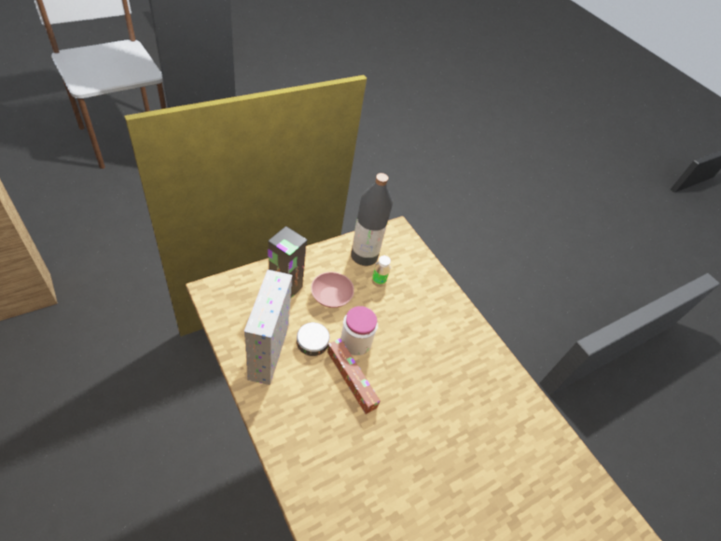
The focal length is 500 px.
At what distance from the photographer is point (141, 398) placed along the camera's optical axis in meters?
1.98

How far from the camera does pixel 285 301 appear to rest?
1.17 m

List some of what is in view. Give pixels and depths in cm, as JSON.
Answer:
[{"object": "box", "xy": [268, 327], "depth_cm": 107.7}, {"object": "bottle", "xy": [381, 271], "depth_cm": 142.5}]

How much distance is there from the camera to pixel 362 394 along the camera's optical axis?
1.21m

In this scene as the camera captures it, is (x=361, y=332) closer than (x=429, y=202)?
Yes

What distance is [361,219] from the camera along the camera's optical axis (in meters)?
1.39

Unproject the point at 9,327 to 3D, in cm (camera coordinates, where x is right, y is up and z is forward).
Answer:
(-145.0, -23.7, 208.4)

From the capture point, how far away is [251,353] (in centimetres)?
112.9

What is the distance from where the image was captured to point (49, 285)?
2.14 metres

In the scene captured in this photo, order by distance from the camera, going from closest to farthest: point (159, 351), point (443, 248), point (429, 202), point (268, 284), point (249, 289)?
point (268, 284) → point (249, 289) → point (159, 351) → point (443, 248) → point (429, 202)

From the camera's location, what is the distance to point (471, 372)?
1.34m

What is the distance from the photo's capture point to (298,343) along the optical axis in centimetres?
129.3

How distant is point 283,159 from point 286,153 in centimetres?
2.8

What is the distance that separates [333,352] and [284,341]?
0.14 m

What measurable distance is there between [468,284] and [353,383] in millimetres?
1493

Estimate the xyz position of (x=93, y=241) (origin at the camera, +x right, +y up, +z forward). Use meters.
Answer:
(-1.283, 0.141, 2.424)

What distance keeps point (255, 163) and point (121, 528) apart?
1.30 metres

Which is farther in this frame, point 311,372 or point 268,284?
point 311,372
